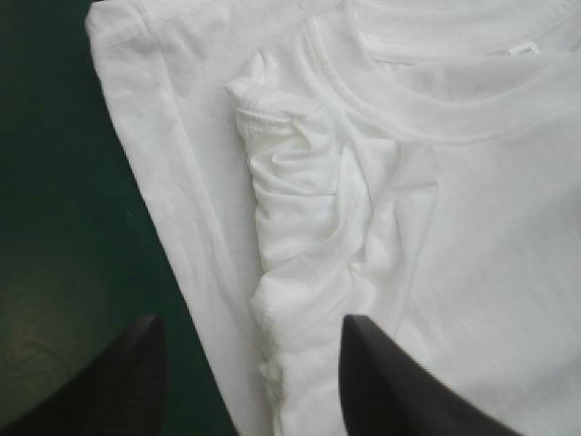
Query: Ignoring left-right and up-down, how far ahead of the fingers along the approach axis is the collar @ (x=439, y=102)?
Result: 0.167m
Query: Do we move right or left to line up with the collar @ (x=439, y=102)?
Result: right
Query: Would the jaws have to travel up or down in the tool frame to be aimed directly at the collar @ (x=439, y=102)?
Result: up
